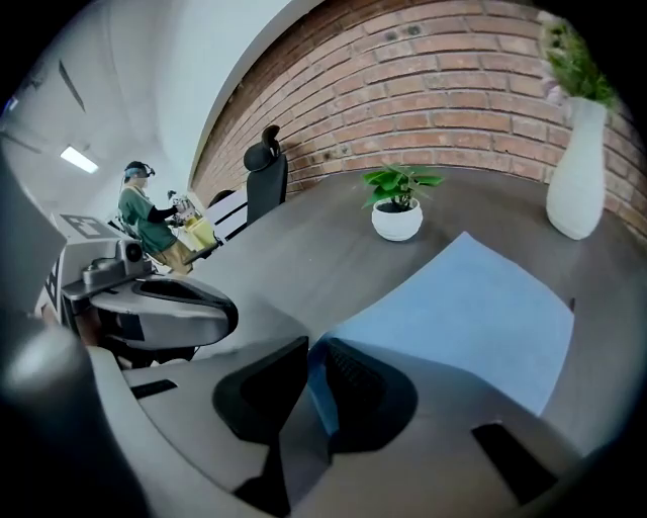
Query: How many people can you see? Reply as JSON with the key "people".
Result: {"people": 1}
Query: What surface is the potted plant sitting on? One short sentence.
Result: It's on a smooth grey tabletop.
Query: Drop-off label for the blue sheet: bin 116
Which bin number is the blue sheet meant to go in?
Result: Bin 116
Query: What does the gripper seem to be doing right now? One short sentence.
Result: It seems to be handling a light blue sheet or cloth, perhaps to fold or move it.
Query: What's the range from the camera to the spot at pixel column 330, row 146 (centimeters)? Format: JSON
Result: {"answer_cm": 54.8}
